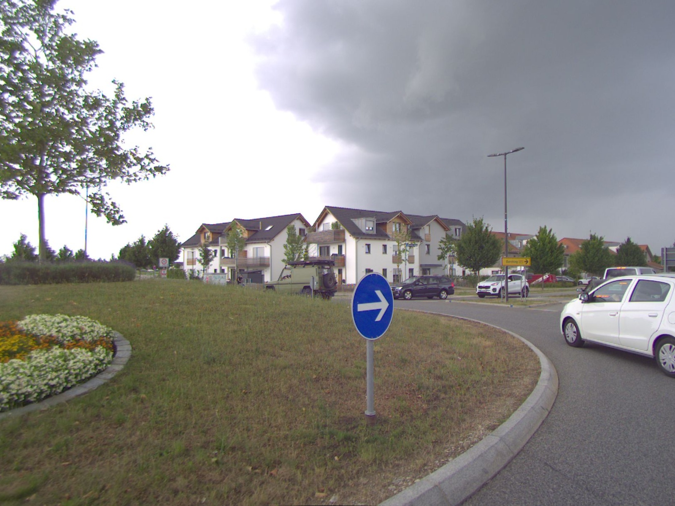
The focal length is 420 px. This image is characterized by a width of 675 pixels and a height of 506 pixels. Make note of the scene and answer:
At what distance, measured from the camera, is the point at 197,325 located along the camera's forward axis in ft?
20.4

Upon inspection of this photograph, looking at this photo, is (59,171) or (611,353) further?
(59,171)

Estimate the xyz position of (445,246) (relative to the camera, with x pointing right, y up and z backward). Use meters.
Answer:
(12.95, 0.73, -50.22)

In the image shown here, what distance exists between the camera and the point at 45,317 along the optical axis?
17.3ft

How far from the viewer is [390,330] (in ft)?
25.7

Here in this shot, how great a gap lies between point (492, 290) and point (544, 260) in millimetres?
20873

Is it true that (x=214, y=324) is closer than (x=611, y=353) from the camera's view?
Yes

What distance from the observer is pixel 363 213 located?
5510 centimetres

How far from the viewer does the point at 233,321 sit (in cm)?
664

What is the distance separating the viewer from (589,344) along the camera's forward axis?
8401 millimetres

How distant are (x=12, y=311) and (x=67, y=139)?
5.53 m

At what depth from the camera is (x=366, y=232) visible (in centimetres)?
4998

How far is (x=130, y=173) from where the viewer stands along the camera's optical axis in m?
12.1

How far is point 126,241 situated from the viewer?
2547 inches

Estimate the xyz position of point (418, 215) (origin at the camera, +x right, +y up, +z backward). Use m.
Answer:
(11.42, 5.13, -59.04)

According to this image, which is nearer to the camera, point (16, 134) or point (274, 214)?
point (16, 134)

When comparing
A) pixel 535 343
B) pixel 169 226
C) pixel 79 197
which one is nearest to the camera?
pixel 535 343

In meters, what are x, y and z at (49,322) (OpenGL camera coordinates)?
(-3.46, -0.80, -4.93)

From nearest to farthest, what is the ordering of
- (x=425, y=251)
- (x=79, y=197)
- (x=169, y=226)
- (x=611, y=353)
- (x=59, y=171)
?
(x=611, y=353) < (x=59, y=171) < (x=79, y=197) < (x=169, y=226) < (x=425, y=251)

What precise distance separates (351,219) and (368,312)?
48035mm

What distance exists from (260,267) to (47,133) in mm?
48074

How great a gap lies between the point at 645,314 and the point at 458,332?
3458mm

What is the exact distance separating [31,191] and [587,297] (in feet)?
38.5
